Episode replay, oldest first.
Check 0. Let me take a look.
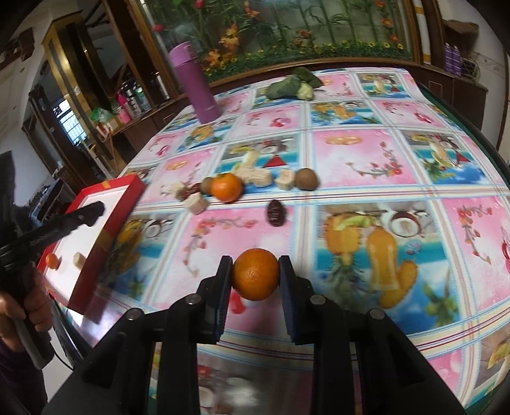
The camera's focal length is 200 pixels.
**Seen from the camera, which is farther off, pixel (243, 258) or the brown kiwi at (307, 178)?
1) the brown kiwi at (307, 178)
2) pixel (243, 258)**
1

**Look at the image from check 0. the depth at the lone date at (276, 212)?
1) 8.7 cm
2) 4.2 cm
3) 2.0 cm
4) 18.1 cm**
4

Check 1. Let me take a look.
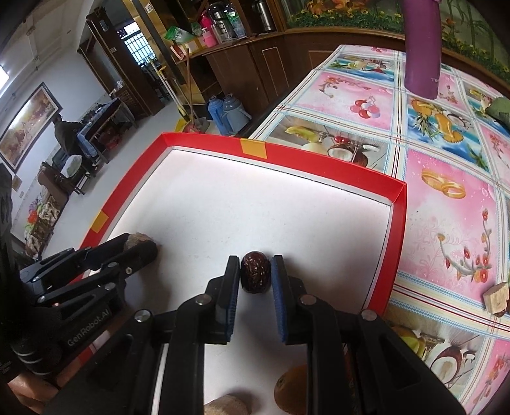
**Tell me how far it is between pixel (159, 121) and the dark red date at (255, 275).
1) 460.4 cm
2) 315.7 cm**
2

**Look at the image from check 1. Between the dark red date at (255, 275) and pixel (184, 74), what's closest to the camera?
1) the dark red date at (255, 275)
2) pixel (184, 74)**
1

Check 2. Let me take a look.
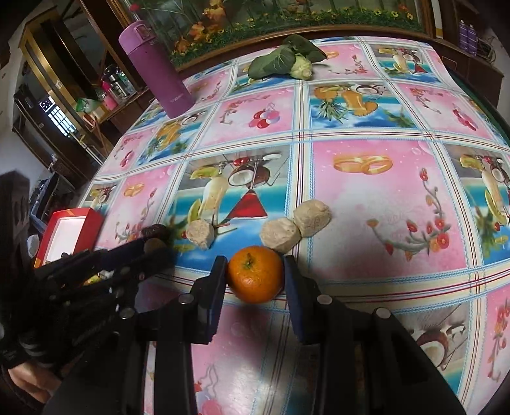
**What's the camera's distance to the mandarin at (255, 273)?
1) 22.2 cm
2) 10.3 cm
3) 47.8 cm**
2

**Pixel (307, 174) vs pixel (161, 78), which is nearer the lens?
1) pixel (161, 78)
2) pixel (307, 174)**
2

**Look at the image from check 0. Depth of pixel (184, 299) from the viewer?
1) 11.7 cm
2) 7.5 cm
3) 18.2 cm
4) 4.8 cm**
2

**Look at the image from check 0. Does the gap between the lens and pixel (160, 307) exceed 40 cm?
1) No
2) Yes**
1

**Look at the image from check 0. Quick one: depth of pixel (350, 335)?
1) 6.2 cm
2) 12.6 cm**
1

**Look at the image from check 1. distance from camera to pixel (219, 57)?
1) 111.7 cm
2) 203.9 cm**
1

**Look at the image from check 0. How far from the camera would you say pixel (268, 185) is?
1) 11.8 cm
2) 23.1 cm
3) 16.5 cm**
2

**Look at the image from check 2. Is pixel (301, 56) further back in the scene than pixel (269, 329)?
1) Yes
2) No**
1

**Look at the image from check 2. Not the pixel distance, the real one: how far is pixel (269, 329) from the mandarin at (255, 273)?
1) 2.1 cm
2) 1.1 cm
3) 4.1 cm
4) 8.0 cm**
3

